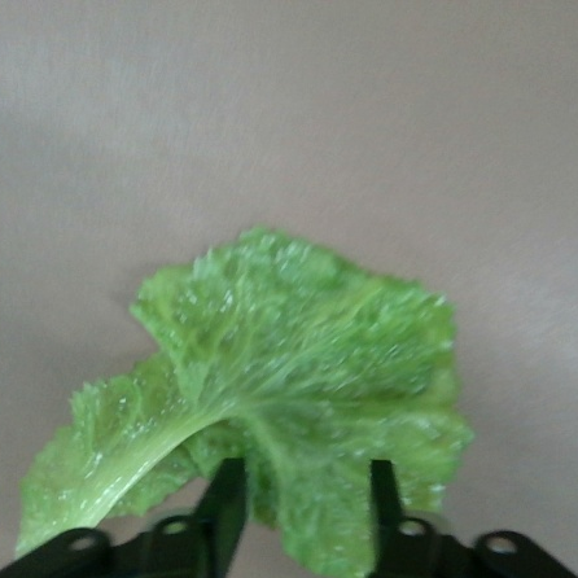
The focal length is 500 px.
Camera-to-crinkly green lettuce leaf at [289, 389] range? Give it in centimeters. Return JSON.
Answer: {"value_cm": 17.5}
The crinkly green lettuce leaf — how much sideways and how much up or down to line up? Give it in centimeters. Return JSON. Count left and up as positive.
Answer: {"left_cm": 0.6, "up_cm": 3.6}
